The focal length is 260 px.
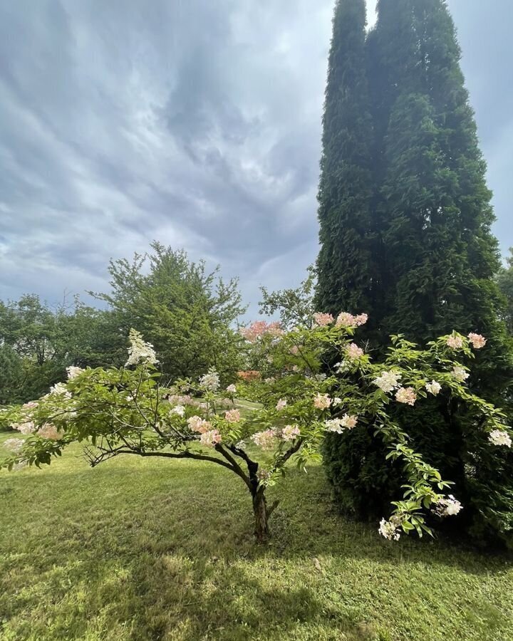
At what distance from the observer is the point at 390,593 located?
215cm

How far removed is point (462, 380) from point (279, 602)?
91.3 inches

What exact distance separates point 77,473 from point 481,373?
6.72 meters

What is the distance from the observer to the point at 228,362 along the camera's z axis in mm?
8211

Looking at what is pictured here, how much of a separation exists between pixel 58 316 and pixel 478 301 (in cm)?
1837

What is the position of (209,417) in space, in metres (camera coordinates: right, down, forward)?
(-0.47, 0.96, 2.62)

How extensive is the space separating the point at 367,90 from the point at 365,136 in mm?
776

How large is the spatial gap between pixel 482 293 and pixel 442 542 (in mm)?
2783

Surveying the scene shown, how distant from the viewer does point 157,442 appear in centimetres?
271

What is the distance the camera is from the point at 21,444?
2.05m

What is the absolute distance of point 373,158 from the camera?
4008 millimetres

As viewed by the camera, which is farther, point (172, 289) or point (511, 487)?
point (172, 289)

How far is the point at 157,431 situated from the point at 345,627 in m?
1.96

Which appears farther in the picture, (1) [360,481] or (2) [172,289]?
(2) [172,289]

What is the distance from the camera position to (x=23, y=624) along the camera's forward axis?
1.91 metres

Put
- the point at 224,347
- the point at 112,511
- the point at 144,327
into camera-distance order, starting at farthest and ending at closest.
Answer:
1. the point at 144,327
2. the point at 224,347
3. the point at 112,511

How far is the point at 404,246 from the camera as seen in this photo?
3.57 m

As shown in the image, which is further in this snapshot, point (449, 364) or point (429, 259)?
point (429, 259)

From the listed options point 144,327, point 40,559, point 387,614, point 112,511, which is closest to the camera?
point 387,614

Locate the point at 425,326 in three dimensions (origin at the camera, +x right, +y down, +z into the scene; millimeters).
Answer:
(2094, 75, 3254)

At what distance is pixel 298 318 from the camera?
278 inches

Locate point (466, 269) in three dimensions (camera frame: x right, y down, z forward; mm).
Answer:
(2564, -623, 3213)

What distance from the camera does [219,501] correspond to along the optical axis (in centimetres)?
372
